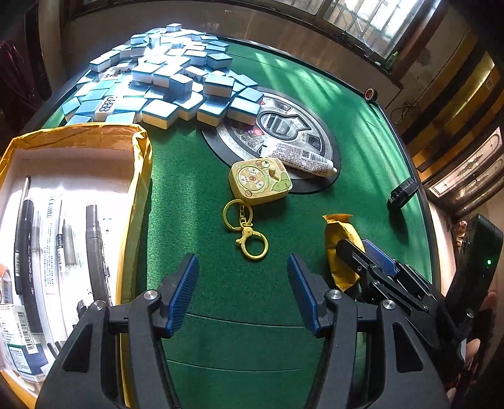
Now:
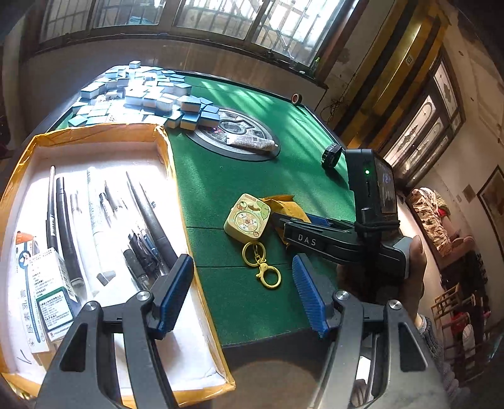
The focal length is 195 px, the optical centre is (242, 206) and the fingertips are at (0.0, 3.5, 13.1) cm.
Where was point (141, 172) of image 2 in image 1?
[106, 201]
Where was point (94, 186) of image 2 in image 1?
[54, 221]
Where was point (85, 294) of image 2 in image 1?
[46, 345]
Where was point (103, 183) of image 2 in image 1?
[62, 221]
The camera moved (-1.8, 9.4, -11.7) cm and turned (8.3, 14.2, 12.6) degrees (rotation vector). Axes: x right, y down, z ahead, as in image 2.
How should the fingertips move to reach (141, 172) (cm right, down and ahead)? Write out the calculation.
Same point in image 1: (106, 201)
Lens distortion: too large to triangulate
Estimated depth ~ 23.2 cm
Right of the camera ~ -13.4 cm
Down from the camera ~ -4.6 cm
Offset = (right, down, depth) - fingertips = (-13.4, -4.6, 23.2) - (0.0, 3.5, 13.1) = (-13.4, -8.1, 10.1) cm
Between the fingers? no
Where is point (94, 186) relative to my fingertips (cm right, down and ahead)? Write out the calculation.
Same point in image 1: (54, 221)
Lens distortion: too large to triangulate
Estimated depth ~ 18.4 cm
Right of the camera ~ -17.9 cm
Down from the camera ~ -2.5 cm
Offset = (right, down, depth) - fingertips = (-17.9, -2.5, 18.4) - (0.0, 3.5, 13.1) = (-17.9, -6.0, 5.3) cm
Between the fingers? no
